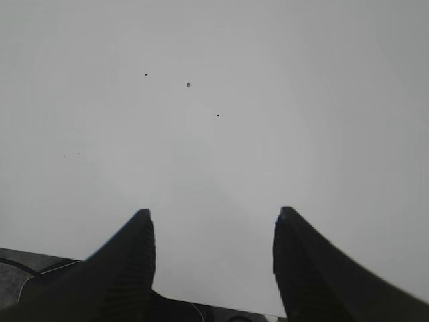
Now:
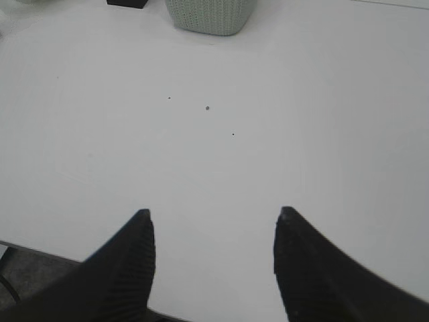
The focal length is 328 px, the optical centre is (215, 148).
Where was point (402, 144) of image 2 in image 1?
[384, 113]
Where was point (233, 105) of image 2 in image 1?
[215, 79]
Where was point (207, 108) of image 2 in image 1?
[188, 84]
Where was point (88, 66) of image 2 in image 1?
[48, 37]
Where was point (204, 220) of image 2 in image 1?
[199, 213]
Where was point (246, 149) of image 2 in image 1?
[232, 133]
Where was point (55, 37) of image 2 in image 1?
out of view
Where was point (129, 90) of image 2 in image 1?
[100, 69]
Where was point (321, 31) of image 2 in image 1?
out of view
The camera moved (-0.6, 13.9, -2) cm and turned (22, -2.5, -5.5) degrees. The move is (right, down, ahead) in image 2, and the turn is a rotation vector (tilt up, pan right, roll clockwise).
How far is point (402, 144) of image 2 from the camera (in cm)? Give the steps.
Match in image 1: (384, 113)
Lens distortion: small
Corrected for the turn = (384, 113) rotated by (-22, 2.5, 5.5) degrees = (407, 261)
Disparity in y = 261 - 144 = 117 px
Pixels from centre = 261 - 148 = 113 px
Depth = (focal length * move down - pixels from centre * move ahead) / disparity = (328 * 13.9 - 113 * (-2)) / 117 = (4559.2 - (-226)) / 117 = 4785.2 / 117 = 40.9 cm
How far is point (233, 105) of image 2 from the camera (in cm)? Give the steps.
Match in image 1: (215, 79)
Lens distortion: small
Corrected for the turn = (215, 79) rotated by (-22, 2.5, 5.5) degrees = (230, 207)
Disparity in y = 207 - 105 = 102 px
Pixels from centre = 207 - 148 = 59 px
Depth = (focal length * move down - pixels from centre * move ahead) / disparity = (328 * 13.9 - 59 * (-2)) / 102 = (4559.2 - (-118)) / 102 = 4677.2 / 102 = 45.9 cm
